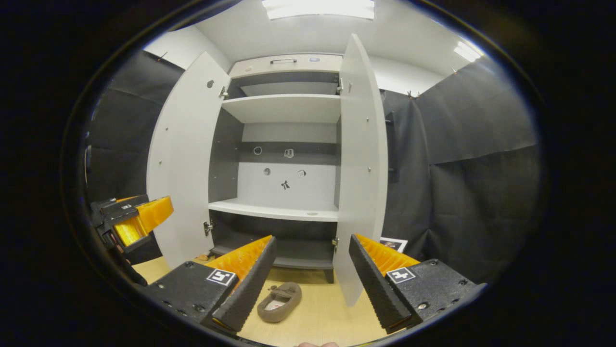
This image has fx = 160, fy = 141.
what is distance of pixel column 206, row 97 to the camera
0.369m
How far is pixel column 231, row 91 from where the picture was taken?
0.505m
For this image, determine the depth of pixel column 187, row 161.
0.353m
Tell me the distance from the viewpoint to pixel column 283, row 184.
0.731m
